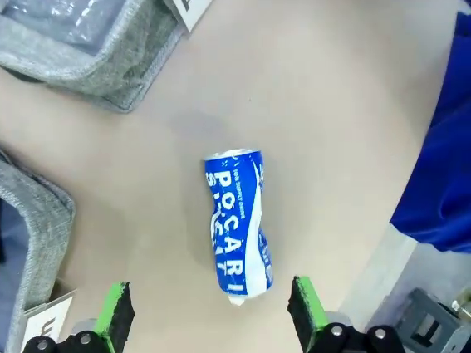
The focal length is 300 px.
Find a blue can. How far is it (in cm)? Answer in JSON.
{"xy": [233, 171], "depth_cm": 23.2}
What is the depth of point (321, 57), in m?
0.272
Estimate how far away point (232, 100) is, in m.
0.271
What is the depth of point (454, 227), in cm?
29.7
